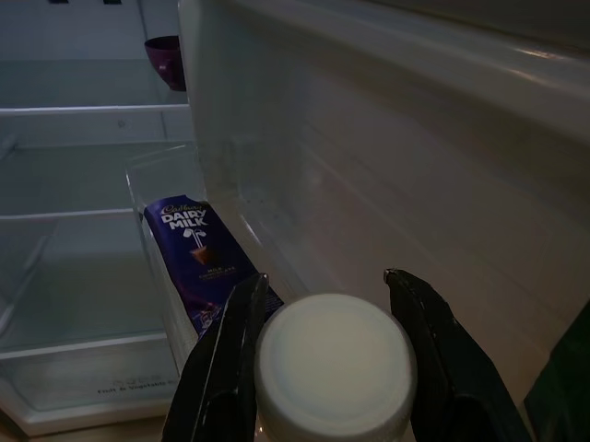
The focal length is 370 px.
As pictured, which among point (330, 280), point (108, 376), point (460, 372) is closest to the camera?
point (460, 372)

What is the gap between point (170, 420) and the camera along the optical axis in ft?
0.21

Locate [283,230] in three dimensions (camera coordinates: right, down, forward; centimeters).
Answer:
(-0.9, 1.3, 30.6)

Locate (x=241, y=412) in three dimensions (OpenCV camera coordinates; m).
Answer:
(-0.010, 0.037, 0.069)

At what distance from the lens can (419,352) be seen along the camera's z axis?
7.9 cm

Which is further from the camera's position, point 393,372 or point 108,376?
point 108,376

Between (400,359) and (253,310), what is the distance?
0.111 feet

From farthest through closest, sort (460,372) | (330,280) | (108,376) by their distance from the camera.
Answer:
(108,376) → (330,280) → (460,372)

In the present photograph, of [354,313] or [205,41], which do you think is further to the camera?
[205,41]

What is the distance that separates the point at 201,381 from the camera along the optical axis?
69mm

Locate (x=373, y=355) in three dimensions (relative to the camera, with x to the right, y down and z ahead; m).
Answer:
(0.016, 0.029, 0.078)

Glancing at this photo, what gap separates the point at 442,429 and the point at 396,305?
31mm

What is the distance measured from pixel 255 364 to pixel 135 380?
0.67m

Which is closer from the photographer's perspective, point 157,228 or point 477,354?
point 477,354

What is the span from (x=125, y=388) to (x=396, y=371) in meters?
0.69

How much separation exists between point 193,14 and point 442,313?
292 millimetres

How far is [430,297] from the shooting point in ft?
0.28

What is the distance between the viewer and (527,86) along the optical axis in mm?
87

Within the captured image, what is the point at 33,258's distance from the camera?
2.319 feet

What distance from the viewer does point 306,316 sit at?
0.09 meters

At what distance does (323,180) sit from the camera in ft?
0.85

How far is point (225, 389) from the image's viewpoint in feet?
0.22

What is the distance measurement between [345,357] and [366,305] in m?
0.01
